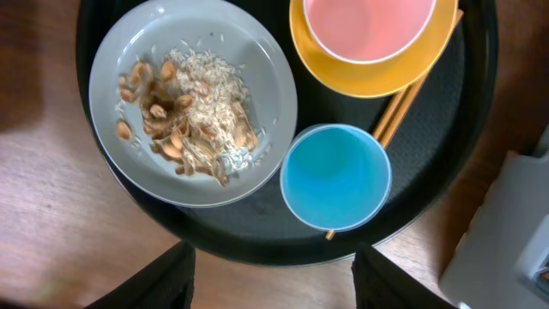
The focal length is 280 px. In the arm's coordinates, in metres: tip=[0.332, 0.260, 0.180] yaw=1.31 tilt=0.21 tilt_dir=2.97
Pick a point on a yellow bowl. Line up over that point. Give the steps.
Yellow bowl: at (377, 79)
Spot straight below the gripper: (276, 151)
Offset right in the image ~ 0.080 m
Offset up in the image ~ 0.065 m
Image right, in the arm's axes = (cos(yaw), sin(yaw)) = (cos(1.31), sin(1.31)) = (0.258, 0.966)
Image up, in the arm's axes = (-sin(yaw), cos(yaw)) = (-0.966, 0.258)
Move = offset right * image right + offset up * image up = 0.080 * (0.258, 0.966) + 0.065 * (-0.966, 0.258) = (-0.042, 0.094) m
Goal = tip + move = (0.332, 0.260) + (-0.042, 0.094) = (0.290, 0.354) m
Length of the move = sqrt((-0.042)**2 + 0.094**2) = 0.103 m
Lined up to begin with (within 0.02 m)? 0.103 >= 0.02, so no
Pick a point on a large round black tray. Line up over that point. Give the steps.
Large round black tray: at (249, 233)
Spot straight below the gripper: (276, 151)
Offset right in the image ~ -0.029 m
Offset up in the image ~ -0.095 m
Image right, in the arm's axes = (cos(yaw), sin(yaw)) = (cos(1.31), sin(1.31)) = (0.258, 0.966)
Image up, in the arm's axes = (-sin(yaw), cos(yaw)) = (-0.966, 0.258)
Move = offset right * image right + offset up * image up = -0.029 * (0.258, 0.966) + (-0.095) * (-0.966, 0.258) = (0.084, -0.053) m
Goal = tip + move = (0.332, 0.260) + (0.084, -0.053) = (0.416, 0.207) m
Length of the move = sqrt(0.084**2 + (-0.053)**2) = 0.099 m
Lined up to begin with (within 0.02 m)? 0.099 >= 0.02, so no
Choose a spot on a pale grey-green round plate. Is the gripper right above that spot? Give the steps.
Pale grey-green round plate: at (279, 94)
Spot straight below the gripper: (276, 151)
Offset right in the image ~ 0.003 m
Offset up in the image ~ 0.052 m
Image right, in the arm's axes = (cos(yaw), sin(yaw)) = (cos(1.31), sin(1.31)) = (0.258, 0.966)
Image up, in the arm's axes = (-sin(yaw), cos(yaw)) = (-0.966, 0.258)
Move = offset right * image right + offset up * image up = 0.003 * (0.258, 0.966) + 0.052 * (-0.966, 0.258) = (-0.049, 0.016) m
Goal = tip + move = (0.332, 0.260) + (-0.049, 0.016) = (0.283, 0.276) m
Length of the move = sqrt((-0.049)**2 + 0.016**2) = 0.052 m
Lined up (within 0.02 m)? 0.052 >= 0.02, so no
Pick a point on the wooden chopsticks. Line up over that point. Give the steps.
Wooden chopsticks: at (403, 108)
Spot straight below the gripper: (276, 151)
Offset right in the image ~ 0.118 m
Offset up in the image ~ 0.040 m
Image right, in the arm's axes = (cos(yaw), sin(yaw)) = (cos(1.31), sin(1.31)) = (0.258, 0.966)
Image up, in the arm's axes = (-sin(yaw), cos(yaw)) = (-0.966, 0.258)
Move = offset right * image right + offset up * image up = 0.118 * (0.258, 0.966) + 0.040 * (-0.966, 0.258) = (-0.008, 0.124) m
Goal = tip + move = (0.332, 0.260) + (-0.008, 0.124) = (0.324, 0.384) m
Length of the move = sqrt((-0.008)**2 + 0.124**2) = 0.124 m
Lined up to begin with (within 0.02 m)? 0.124 >= 0.02, so no
